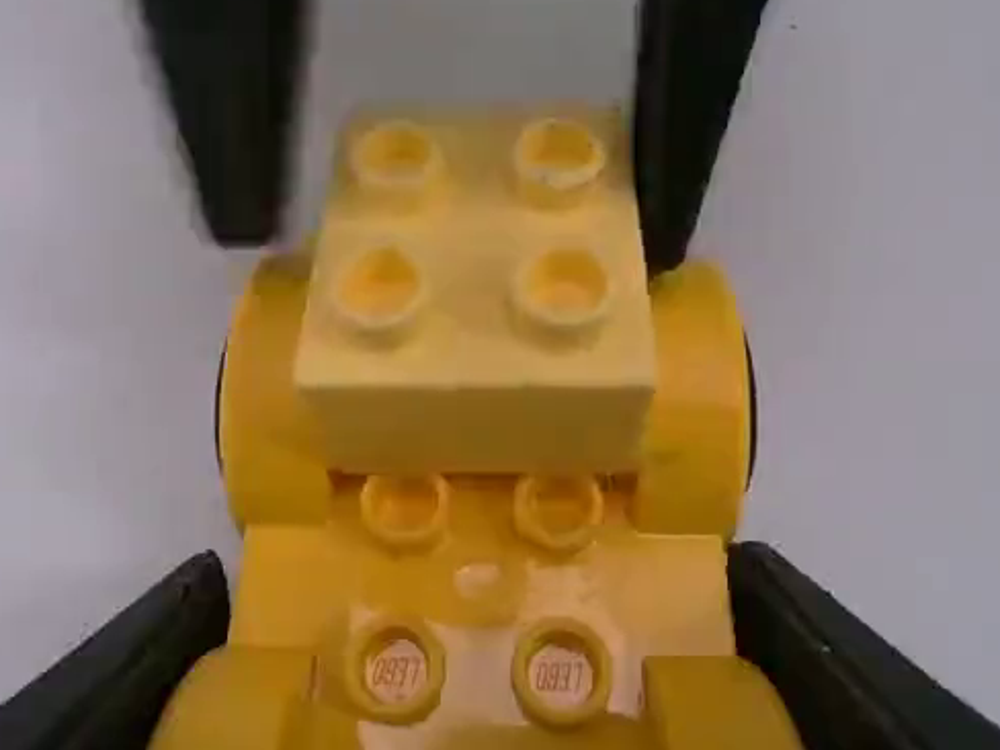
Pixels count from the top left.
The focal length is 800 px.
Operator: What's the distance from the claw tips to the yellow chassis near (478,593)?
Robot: 0.5 inches.
